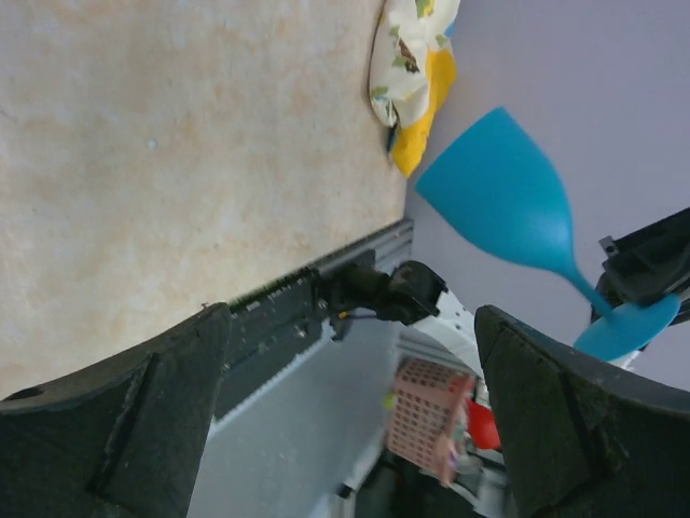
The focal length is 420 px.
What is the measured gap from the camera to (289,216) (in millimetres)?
506

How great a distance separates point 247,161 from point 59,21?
0.191 meters

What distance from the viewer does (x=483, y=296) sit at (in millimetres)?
890

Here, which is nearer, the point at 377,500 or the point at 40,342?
the point at 40,342

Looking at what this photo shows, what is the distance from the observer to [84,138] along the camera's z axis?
0.907 ft

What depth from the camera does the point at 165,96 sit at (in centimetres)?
32.3

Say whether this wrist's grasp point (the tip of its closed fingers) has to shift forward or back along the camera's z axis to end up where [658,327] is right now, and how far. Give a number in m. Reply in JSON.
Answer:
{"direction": "forward", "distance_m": 0.093}

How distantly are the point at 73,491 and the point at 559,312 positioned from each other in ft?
2.904

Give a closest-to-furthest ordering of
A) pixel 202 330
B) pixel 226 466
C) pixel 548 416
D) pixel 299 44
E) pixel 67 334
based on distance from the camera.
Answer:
1. pixel 548 416
2. pixel 202 330
3. pixel 67 334
4. pixel 299 44
5. pixel 226 466

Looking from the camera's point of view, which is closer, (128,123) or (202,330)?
(202,330)

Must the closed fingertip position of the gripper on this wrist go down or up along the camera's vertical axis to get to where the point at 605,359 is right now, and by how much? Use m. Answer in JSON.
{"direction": "down", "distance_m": 0.040}

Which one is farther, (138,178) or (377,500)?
(377,500)

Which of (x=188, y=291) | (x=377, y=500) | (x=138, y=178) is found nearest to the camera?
(x=138, y=178)

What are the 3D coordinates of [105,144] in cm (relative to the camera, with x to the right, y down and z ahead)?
(-17.0, -8.0, 29.0)

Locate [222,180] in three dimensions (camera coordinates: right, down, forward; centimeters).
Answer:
(-12.0, -7.4, 39.6)

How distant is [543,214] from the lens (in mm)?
258

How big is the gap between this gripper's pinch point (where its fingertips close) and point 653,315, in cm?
21.4

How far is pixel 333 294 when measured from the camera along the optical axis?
0.621 metres

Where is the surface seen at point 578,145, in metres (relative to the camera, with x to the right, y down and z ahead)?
(0.404, -0.203, 0.741)

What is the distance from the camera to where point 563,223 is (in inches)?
10.39

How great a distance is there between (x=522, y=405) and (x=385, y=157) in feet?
2.134

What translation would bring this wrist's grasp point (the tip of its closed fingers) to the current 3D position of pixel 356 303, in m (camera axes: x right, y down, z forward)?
(0.008, 0.047, 0.484)

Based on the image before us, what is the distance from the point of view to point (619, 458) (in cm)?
6.8

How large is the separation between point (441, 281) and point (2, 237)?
50.1 cm

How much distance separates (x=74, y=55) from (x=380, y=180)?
51.5 cm

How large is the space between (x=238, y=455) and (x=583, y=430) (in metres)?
0.508

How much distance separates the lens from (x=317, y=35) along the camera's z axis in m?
0.479
